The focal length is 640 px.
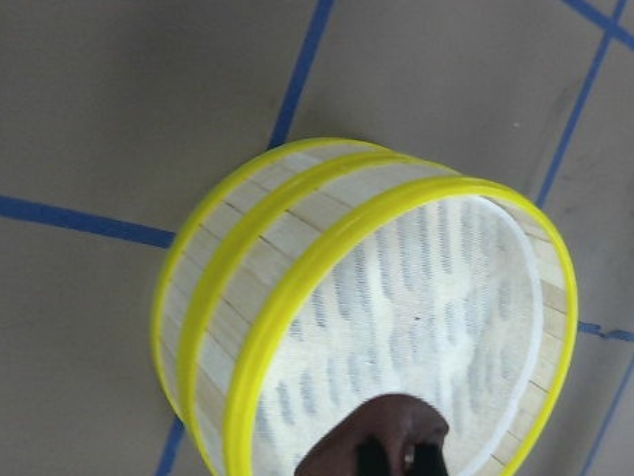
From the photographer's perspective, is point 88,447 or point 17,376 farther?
point 88,447

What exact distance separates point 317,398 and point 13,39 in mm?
229

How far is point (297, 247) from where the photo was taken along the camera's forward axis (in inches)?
11.21

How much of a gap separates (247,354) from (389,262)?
0.327ft

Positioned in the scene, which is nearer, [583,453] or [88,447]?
[88,447]

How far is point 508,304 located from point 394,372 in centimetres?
8.7

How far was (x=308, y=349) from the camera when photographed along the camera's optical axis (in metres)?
0.330

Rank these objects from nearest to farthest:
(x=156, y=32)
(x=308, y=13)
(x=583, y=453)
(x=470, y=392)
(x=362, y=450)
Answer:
1. (x=362, y=450)
2. (x=156, y=32)
3. (x=308, y=13)
4. (x=470, y=392)
5. (x=583, y=453)

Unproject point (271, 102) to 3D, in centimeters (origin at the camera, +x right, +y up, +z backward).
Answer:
(-2.6, 7.8, -37.3)

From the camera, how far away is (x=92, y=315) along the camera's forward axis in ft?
1.175

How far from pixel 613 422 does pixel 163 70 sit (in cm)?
59.5

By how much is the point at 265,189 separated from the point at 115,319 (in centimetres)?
11.6

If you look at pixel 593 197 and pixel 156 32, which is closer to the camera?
pixel 156 32

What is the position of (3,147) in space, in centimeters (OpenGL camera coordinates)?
(-14.9, 4.3, -31.4)

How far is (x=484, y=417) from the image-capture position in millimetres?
413

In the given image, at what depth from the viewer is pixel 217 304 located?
0.300m

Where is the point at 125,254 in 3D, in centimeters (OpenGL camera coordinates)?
(-10.5, -0.9, -35.8)

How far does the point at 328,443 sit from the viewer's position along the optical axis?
0.164 m

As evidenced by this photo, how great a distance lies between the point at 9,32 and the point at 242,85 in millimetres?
116

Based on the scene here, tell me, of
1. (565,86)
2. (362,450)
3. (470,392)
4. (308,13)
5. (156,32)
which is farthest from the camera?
(565,86)

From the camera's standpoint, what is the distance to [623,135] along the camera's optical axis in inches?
21.23

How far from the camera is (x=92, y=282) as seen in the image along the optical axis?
0.353 metres

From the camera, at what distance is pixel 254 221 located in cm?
31.5
